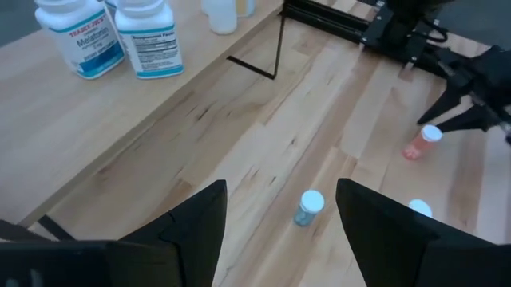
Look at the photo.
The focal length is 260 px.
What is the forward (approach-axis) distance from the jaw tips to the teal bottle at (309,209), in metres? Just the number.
0.155
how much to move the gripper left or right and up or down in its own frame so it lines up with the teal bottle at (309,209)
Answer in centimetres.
right 4.8 / down 11.2
